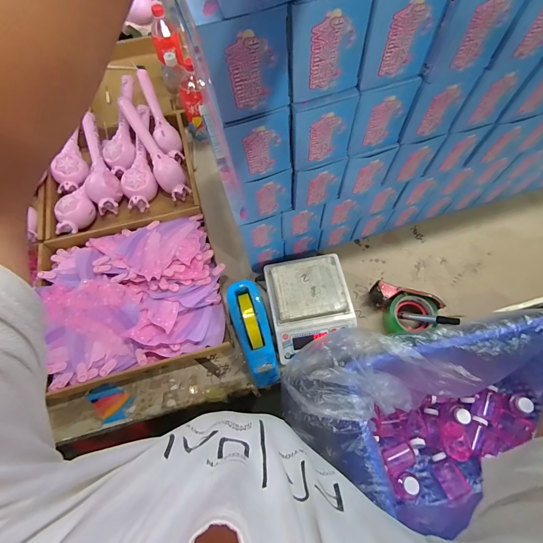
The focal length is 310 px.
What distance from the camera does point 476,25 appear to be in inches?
13.68

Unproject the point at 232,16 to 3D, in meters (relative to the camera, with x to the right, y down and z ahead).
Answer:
(-0.036, -0.231, 0.281)

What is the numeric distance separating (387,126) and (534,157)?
0.438 meters

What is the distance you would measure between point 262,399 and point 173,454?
0.963 meters

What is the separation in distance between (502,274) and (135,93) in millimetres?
1117

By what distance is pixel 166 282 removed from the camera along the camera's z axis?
660 mm

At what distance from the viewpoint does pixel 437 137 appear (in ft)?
1.683

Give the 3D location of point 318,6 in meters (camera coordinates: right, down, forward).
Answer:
(0.046, -0.259, 0.304)

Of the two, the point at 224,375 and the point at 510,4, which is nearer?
the point at 510,4

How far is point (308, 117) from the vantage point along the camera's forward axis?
40.3 cm

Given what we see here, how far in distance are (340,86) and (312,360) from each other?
16.90 inches

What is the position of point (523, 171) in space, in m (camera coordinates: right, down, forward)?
(0.588, -0.234, 0.725)

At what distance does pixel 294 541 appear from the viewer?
19.8 cm

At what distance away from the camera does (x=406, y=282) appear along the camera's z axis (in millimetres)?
748

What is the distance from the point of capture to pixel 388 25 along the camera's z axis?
336mm

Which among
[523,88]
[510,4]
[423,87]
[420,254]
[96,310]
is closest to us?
[510,4]

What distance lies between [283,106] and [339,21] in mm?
100

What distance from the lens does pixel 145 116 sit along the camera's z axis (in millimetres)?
880

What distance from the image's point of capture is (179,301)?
0.657 meters

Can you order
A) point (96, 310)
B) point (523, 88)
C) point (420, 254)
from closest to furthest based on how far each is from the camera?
point (523, 88)
point (96, 310)
point (420, 254)

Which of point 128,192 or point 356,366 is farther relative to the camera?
point 128,192

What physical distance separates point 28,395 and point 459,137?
0.646 meters
